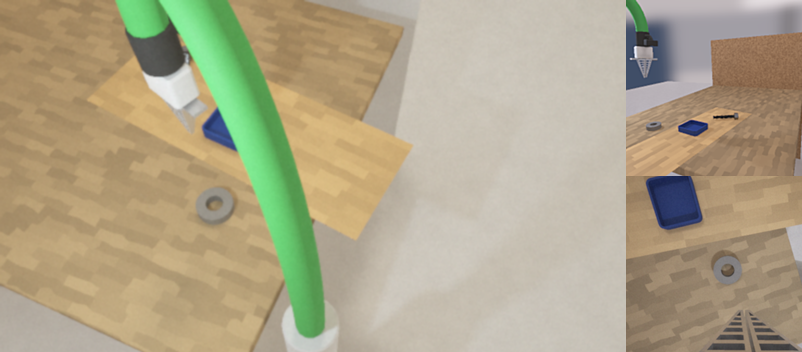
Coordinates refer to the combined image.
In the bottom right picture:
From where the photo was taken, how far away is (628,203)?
0.37 metres

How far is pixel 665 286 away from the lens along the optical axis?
1.272 ft

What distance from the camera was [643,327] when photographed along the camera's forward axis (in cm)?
40.5

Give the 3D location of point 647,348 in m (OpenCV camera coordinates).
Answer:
(-0.167, 0.216, 0.412)

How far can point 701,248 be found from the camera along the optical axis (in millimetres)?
369

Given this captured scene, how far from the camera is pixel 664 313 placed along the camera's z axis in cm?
39.6

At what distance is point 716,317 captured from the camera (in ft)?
1.27

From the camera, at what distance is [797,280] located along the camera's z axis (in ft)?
1.18

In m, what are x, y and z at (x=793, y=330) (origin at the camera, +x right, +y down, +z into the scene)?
(0.218, 0.183, 0.376)

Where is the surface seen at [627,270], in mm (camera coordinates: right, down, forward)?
(-201, 17, 390)

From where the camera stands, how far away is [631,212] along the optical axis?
1.218 feet

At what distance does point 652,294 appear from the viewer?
15.46 inches
